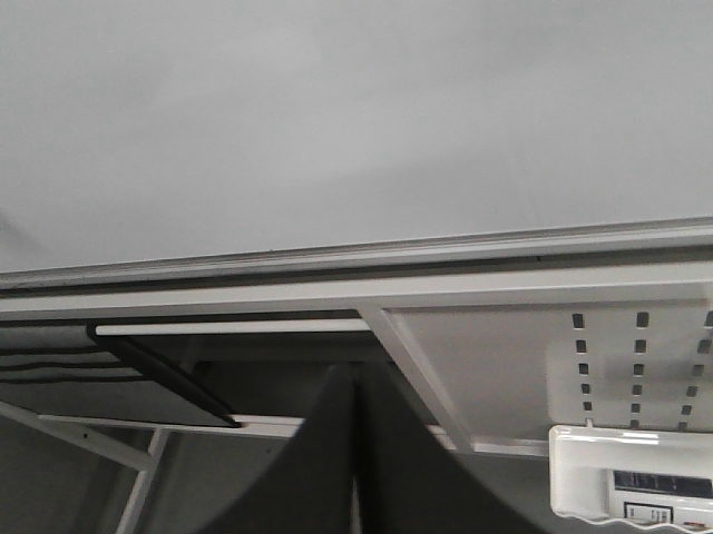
- Depth to pixel column 596, row 347, please. No need to be exact. Don't use digits.
- sixteen inches
- what is distance between pixel column 596, row 347 and pixel column 293, row 256
No need to be exact. Don't use digits.
- nine inches
- Estimate the distance between the camera and pixel column 284, row 276. No need to be exact. Don't use digits.
- sixteen inches
- Please report the distance between the lens and pixel column 245, row 121. No need to be exact. Don't use digits.
- eleven inches
- what is distance of pixel column 293, row 256 to the camera
No need to be exact. Don't use digits.
- fourteen inches
- Distance to pixel column 440, row 66 exceeds distance to pixel column 302, row 425 by how much? No need to be exact. Don't use digits.
- five inches
- Estimate depth: pixel column 407, row 486. No need to be exact. Don't use digits.
- three inches
